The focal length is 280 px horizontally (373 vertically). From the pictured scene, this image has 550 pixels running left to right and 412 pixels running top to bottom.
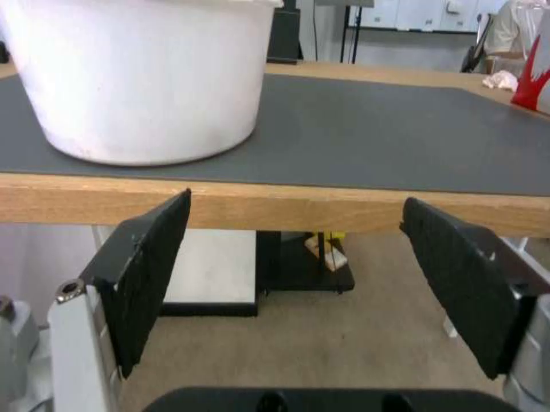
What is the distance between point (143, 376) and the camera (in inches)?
37.40

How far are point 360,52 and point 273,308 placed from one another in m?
2.447

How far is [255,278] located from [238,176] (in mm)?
927

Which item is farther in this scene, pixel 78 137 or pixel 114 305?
pixel 78 137

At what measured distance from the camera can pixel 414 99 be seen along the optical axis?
47.4cm

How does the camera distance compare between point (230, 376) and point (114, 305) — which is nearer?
point (114, 305)

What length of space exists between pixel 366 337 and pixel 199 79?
3.643 ft

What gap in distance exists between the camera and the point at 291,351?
1049mm

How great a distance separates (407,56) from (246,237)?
107.18 inches

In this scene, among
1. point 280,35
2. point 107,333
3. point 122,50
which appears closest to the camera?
point 107,333

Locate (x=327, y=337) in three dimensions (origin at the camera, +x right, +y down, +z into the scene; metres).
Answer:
(0.220, 0.385, 1.100)

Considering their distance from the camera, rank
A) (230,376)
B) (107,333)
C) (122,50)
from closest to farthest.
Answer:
1. (107,333)
2. (122,50)
3. (230,376)

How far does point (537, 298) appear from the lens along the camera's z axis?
74 millimetres

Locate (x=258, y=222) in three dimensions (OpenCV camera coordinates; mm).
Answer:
(-11, 8, 216)

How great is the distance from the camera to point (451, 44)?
9.442ft

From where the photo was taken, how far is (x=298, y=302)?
1.229 m

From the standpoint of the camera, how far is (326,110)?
0.378m

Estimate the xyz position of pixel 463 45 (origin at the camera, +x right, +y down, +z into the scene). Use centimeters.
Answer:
(201.2, -127.9, 288.7)

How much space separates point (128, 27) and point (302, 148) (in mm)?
161

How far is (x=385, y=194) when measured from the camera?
220 millimetres

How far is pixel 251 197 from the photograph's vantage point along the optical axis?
0.683ft

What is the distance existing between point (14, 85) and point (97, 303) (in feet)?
1.393

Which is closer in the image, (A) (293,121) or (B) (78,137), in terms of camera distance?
(B) (78,137)
